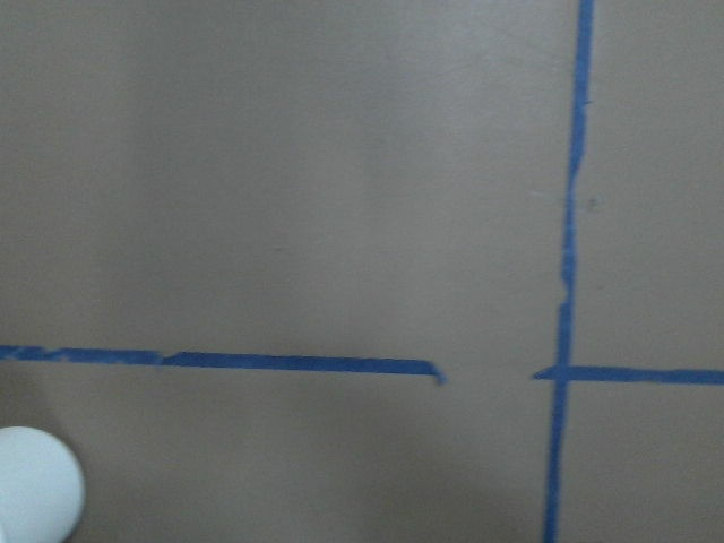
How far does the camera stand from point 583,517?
0.346 m

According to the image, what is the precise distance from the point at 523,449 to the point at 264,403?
0.571ft

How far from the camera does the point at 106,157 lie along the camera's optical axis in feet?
1.124

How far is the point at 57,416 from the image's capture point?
347 mm

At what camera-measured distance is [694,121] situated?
0.339 metres

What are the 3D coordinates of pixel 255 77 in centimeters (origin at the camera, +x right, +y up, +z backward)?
(-7.1, 12.5, -34.1)

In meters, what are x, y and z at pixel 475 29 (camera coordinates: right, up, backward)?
(0.073, 0.155, -0.339)

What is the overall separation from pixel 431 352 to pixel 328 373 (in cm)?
6.9

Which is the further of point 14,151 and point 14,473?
point 14,151

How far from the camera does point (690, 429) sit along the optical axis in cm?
34.6

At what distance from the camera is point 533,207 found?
0.341 meters

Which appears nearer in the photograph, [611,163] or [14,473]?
[14,473]

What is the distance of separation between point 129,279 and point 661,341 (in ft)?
1.156

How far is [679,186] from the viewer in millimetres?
340

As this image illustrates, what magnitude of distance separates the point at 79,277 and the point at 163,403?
100mm

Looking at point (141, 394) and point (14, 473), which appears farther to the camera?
point (141, 394)

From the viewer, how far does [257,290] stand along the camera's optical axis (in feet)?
1.130

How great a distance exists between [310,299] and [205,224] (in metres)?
0.085

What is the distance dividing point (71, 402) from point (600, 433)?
0.351 metres

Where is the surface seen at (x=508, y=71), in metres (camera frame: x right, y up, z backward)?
(0.094, 0.128, -0.339)

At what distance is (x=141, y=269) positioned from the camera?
344mm
